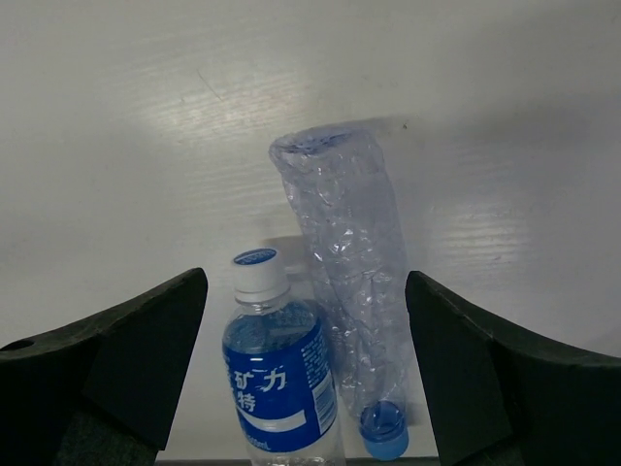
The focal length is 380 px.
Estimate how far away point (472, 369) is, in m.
0.08
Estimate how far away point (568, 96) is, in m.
0.19
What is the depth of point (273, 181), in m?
0.23
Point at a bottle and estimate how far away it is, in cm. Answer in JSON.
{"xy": [275, 345], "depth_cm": 20.4}
